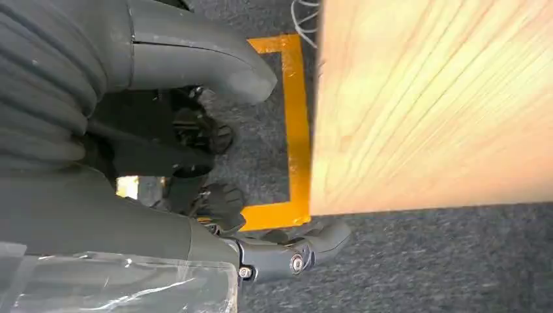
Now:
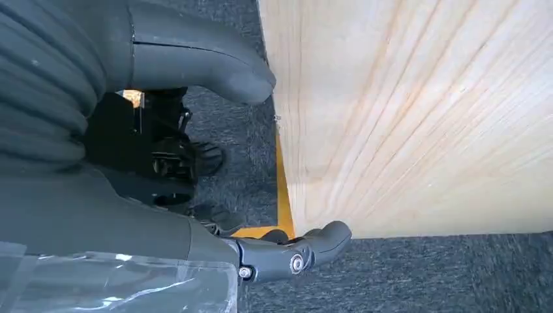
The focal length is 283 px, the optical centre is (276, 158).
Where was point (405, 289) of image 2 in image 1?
[419, 259]
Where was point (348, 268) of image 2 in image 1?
[362, 241]
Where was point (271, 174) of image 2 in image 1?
[282, 151]
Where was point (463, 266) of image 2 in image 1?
[477, 235]
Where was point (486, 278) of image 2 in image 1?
[499, 247]
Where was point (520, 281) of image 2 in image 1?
[533, 248]
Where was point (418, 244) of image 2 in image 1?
[432, 216]
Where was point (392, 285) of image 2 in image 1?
[406, 256]
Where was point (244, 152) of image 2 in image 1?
[254, 130]
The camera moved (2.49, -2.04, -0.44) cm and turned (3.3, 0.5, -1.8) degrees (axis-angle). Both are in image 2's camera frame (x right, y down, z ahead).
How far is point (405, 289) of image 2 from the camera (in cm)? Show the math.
In image 1: (419, 259)
Lens distortion: small
Without the rotation = (419, 259) rotated by (-3.3, -0.5, 1.8) degrees = (416, 282)
Disparity in x = 416 − 405 = 11 px
Pixels from centre = 416 − 276 = 140 px
Depth = (focal length × move right − pixels from centre × move ahead) / disparity = (283 × 2.49 − 140 × (-0.44)) / 11 = (704.67 − (-61.6)) / 11 = 766.27 / 11 = 69.7 cm
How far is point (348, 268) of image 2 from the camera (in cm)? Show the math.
In image 1: (362, 241)
Lens distortion: small
Without the rotation = (362, 241) rotated by (-3.3, -0.5, 1.8) degrees = (358, 261)
Disparity in x = 358 − 348 = 10 px
Pixels from centre = 358 − 276 = 82 px
Depth = (focal length × move right − pixels from centre × move ahead) / disparity = (283 × 2.49 − 82 × (-0.44)) / 10 = (704.67 − (-36.08)) / 10 = 740.75 / 10 = 74.1 cm
